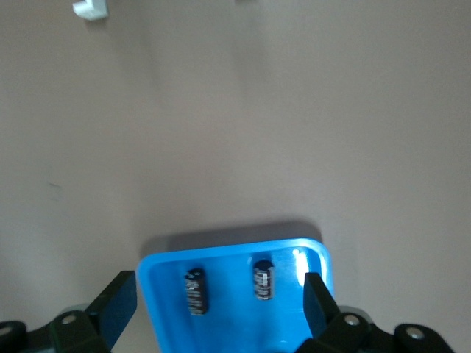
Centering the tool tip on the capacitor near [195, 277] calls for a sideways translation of 49 mm left.
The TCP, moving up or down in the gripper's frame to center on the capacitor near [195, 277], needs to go 95 mm down.
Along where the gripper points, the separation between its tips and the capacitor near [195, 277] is 226 mm.
